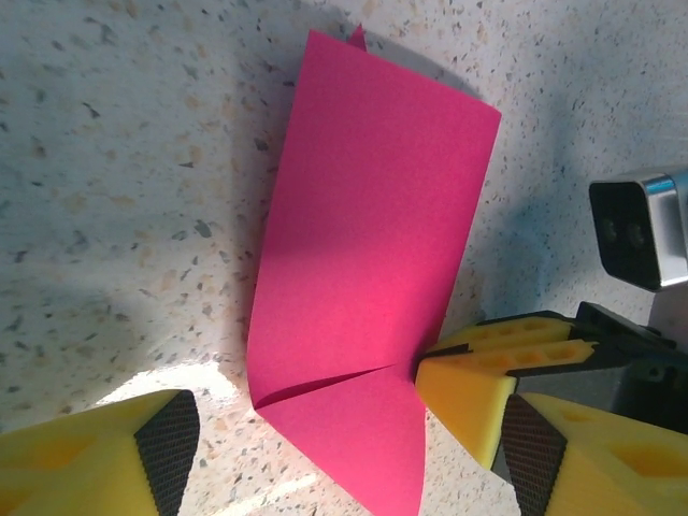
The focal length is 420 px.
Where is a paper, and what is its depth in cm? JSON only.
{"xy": [388, 147], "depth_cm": 12.9}
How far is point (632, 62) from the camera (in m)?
0.240
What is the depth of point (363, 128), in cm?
12.1
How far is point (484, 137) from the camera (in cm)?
15.3
